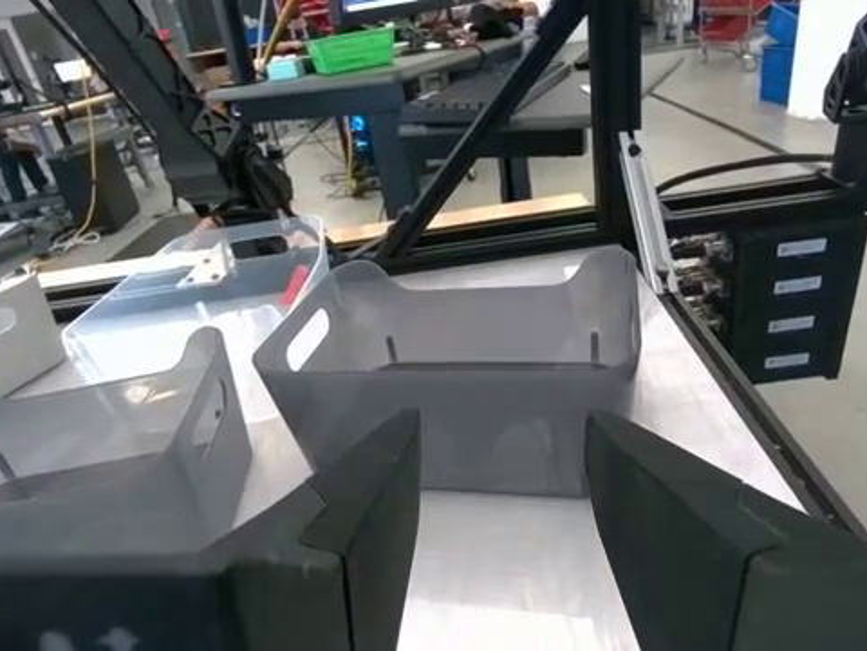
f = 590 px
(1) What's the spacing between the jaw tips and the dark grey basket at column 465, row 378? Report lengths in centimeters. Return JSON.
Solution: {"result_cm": 17}
